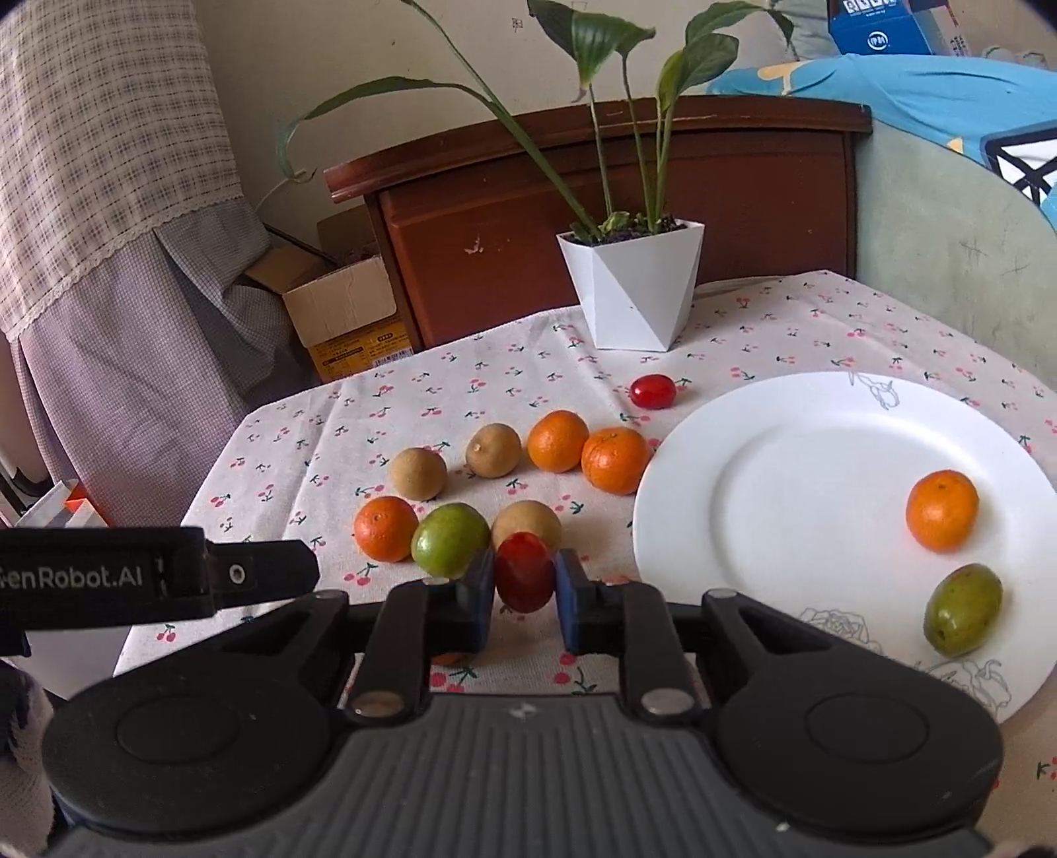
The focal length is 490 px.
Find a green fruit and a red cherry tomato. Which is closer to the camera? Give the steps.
Green fruit: pixel (453, 531), depth: about 18.9 cm
Red cherry tomato: pixel (522, 573), depth: about 12.8 cm
Comparison: 12.8 < 18.9
Answer: red cherry tomato
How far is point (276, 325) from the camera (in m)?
0.49
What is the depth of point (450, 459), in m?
0.28
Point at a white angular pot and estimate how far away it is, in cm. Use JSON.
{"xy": [633, 287], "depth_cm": 30.6}
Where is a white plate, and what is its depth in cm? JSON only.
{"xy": [776, 495], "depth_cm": 19.0}
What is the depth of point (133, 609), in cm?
7.0
